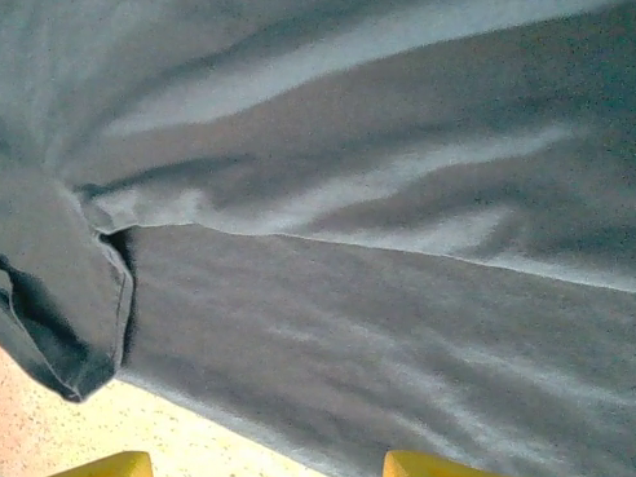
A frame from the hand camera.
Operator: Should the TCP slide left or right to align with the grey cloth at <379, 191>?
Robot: Right.
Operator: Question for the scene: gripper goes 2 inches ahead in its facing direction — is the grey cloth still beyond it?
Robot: yes
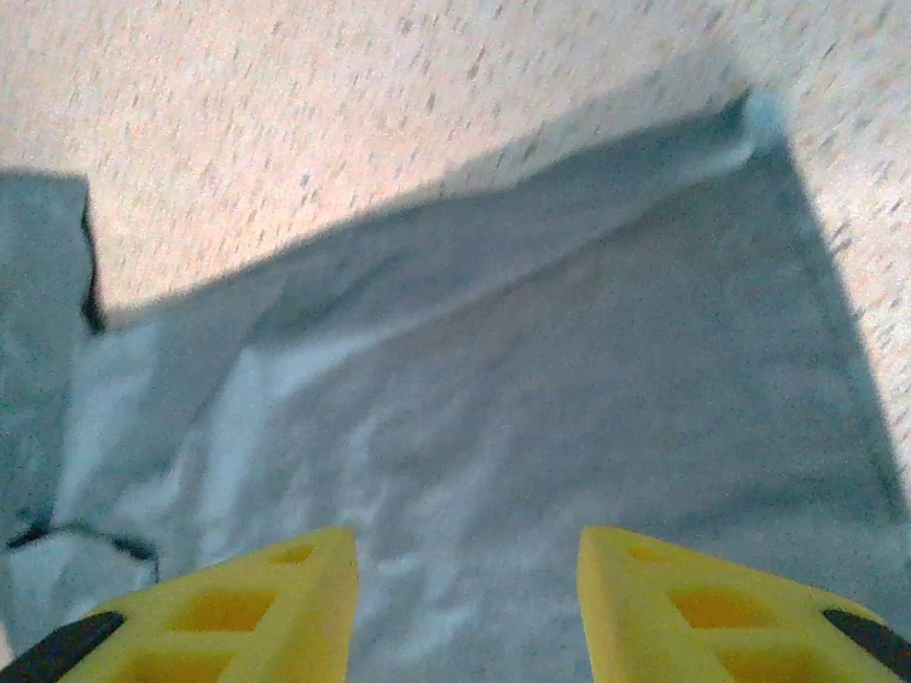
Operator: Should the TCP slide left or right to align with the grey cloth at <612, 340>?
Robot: Right.
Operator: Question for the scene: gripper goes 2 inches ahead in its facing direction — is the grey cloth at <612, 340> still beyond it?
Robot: yes
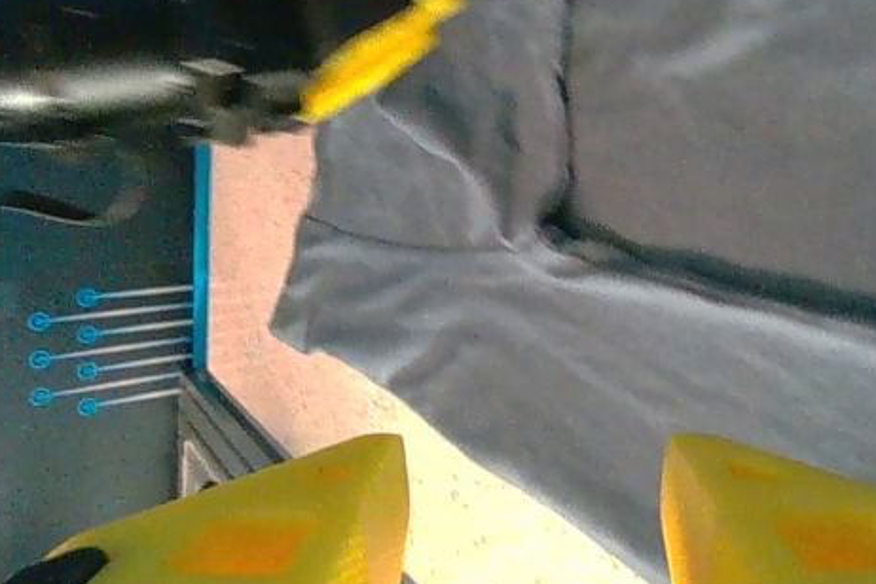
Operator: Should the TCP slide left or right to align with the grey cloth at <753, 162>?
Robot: Right.
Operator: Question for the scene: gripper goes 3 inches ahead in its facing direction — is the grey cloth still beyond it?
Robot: yes
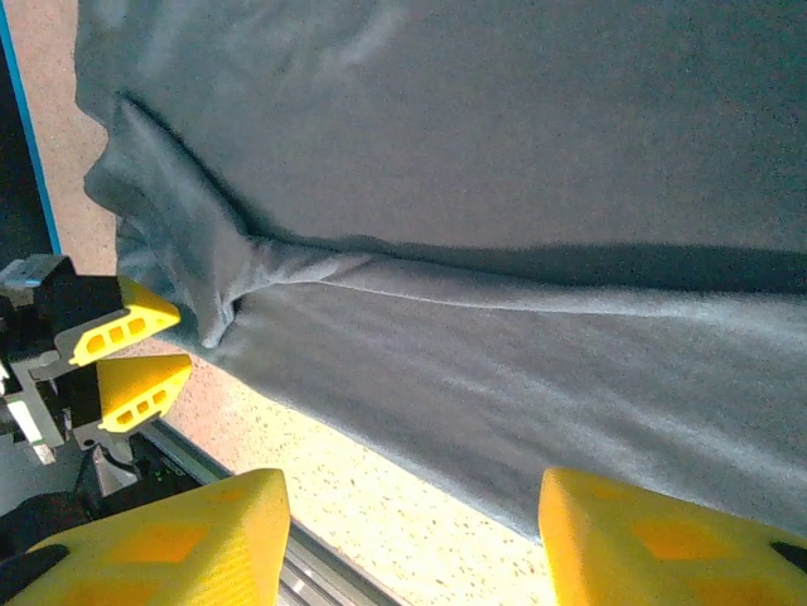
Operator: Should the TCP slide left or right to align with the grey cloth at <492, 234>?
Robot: Right.
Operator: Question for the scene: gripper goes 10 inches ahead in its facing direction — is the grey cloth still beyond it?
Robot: no
